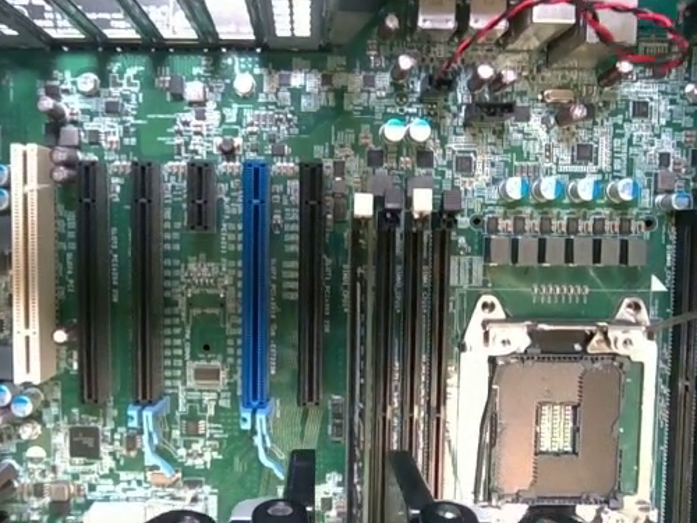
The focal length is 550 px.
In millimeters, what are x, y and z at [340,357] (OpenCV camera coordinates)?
(-3, 37, 213)

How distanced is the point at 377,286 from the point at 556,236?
70 mm

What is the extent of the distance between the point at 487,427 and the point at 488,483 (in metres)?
0.022

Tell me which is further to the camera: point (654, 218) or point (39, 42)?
point (654, 218)

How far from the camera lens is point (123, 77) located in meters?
0.201

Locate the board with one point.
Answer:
(197, 336)

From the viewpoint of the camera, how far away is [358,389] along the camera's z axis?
0.213 metres

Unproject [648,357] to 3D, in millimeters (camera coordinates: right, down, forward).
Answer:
(117, 37, 221)

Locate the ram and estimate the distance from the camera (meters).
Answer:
[360,378], 0.213 meters

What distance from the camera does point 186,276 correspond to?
20.7cm

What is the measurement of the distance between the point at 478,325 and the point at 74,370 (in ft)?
0.518

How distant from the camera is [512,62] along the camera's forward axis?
0.694 ft

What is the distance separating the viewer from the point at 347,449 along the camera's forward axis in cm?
21.4

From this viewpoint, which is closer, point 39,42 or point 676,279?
point 39,42

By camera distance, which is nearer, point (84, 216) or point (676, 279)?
point (84, 216)

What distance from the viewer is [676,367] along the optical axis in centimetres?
22.2

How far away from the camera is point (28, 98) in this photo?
0.650ft

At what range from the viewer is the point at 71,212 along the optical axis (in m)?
0.201

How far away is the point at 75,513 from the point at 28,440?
0.114 ft

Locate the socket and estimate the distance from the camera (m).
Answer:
(556, 414), 0.220 m
